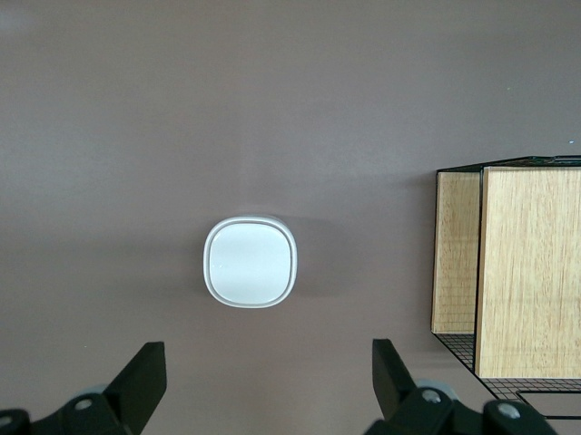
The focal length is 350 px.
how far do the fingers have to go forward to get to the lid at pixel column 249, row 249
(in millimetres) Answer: 334 mm more.
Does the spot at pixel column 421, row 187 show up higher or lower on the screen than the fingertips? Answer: The spot at pixel column 421, row 187 is higher in the 2D image.
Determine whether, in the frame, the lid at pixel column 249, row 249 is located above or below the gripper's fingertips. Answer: The lid at pixel column 249, row 249 appears above the gripper's fingertips in the frame.
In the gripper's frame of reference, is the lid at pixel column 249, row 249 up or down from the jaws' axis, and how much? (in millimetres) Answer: Go 34 mm down.
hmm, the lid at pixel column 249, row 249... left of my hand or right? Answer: Left, as far as I can tell.
